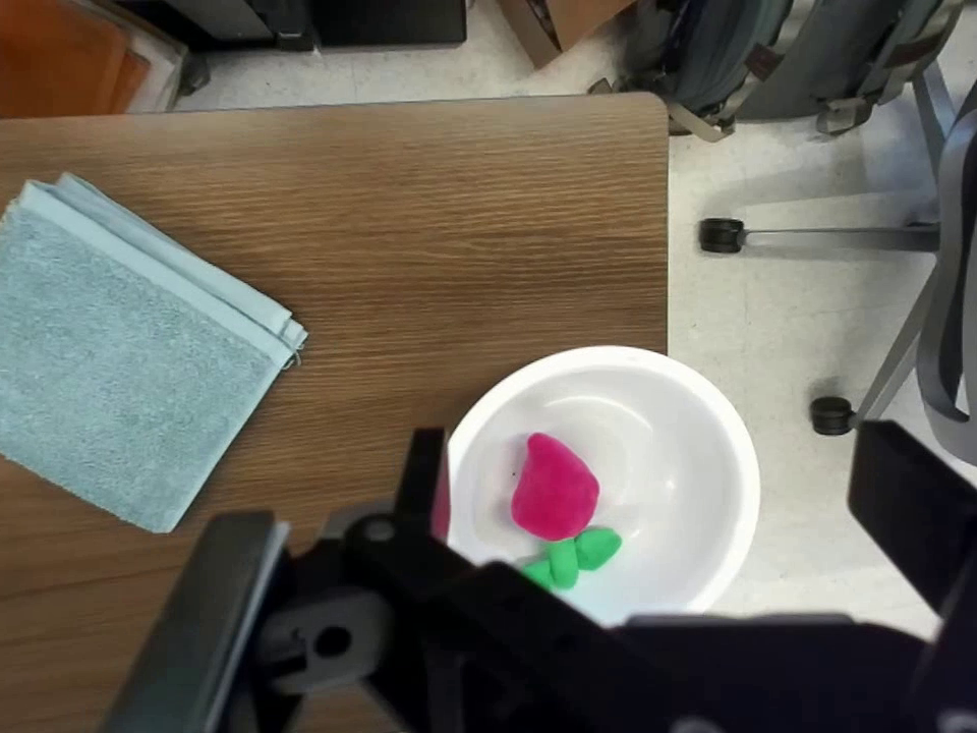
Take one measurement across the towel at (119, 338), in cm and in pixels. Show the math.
Real size ~ 16.5 cm
Endpoints: (41, 474), (176, 242)
Size in the image = sqrt((176 - 41)**2 + (474 - 242)**2) = 268 px
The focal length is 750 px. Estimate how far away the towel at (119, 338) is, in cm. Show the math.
Depth = focal length * real size / size in the image = 750 * 16.5 / 268 = 46.2 cm
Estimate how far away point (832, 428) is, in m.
1.224
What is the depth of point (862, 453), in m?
0.158
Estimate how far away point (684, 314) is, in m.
1.217
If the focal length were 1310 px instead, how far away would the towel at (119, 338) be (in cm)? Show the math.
Depth = focal length * real size / size in the image = 1310 * 16.5 / 268 = 80.7 cm
